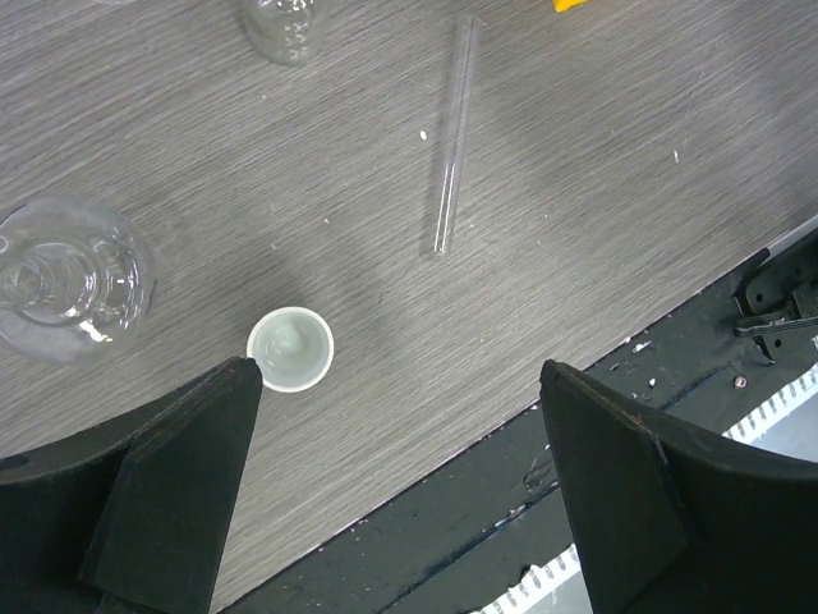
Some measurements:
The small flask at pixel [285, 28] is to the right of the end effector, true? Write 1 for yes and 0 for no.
0
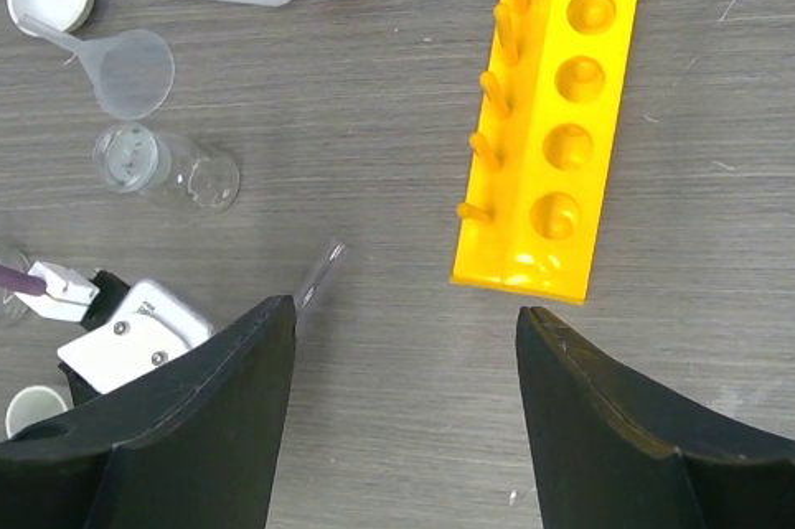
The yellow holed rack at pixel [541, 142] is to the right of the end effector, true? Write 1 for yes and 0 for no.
1
